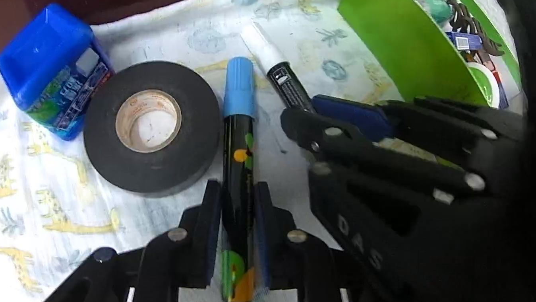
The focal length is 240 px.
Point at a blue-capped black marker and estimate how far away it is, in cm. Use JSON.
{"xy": [238, 122], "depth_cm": 12.8}
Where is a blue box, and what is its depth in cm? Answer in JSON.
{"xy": [54, 71], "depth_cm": 8.6}
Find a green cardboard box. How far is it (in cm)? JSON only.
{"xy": [406, 43], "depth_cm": 14.7}
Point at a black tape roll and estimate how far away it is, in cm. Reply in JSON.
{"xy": [151, 128], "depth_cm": 13.2}
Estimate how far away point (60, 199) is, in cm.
10.9
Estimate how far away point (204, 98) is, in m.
0.126
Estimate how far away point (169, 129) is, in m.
0.132
